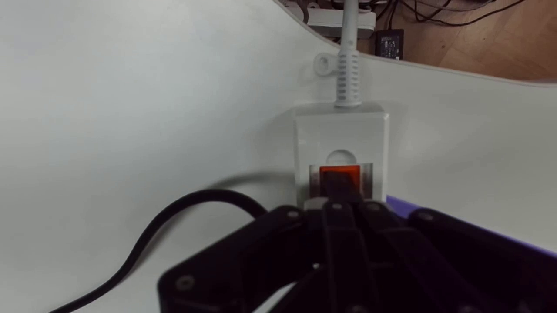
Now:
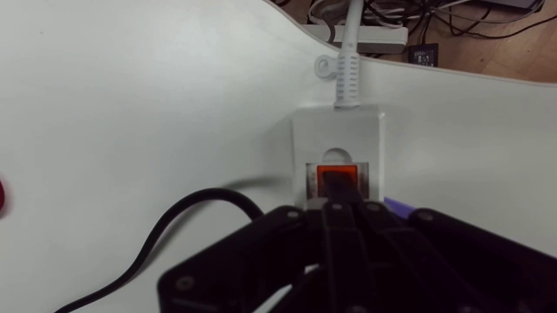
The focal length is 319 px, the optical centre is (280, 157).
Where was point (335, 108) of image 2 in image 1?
[335, 107]
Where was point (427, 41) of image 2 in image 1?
[393, 26]
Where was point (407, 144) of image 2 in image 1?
[401, 141]
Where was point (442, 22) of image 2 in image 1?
[407, 8]
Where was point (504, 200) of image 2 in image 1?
[487, 191]
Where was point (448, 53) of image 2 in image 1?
[413, 39]
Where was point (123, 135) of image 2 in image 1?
[103, 134]
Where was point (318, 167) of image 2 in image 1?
[321, 167]
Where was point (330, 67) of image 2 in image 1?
[329, 65]
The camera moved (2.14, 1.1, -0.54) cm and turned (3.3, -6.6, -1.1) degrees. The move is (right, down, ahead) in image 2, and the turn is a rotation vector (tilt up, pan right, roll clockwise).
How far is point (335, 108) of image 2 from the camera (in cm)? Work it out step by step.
Same point in image 1: (335, 107)
Lens distortion: small
Corrected for the turn = (335, 107) rotated by (-3.3, 6.6, 1.1) degrees = (374, 126)
Shift in x = 374 − 335 = 39 px
Pixels from centre = 374 − 280 = 94 px
Depth = (focal length × move right − pixels from centre × move ahead) / shift = (319 × 2.14 − 94 × (-0.54)) / 39 = (682.66 − (-50.76)) / 39 = 733.42 / 39 = 18.8 cm
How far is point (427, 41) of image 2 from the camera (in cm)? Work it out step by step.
Same point in image 1: (393, 26)
Lens distortion: small
Corrected for the turn = (393, 26) rotated by (-3.3, 6.6, 1.1) degrees = (436, 44)
Shift in x = 436 − 427 = 9 px, too small to triangulate
Estimated depth ≈ 86.6 cm
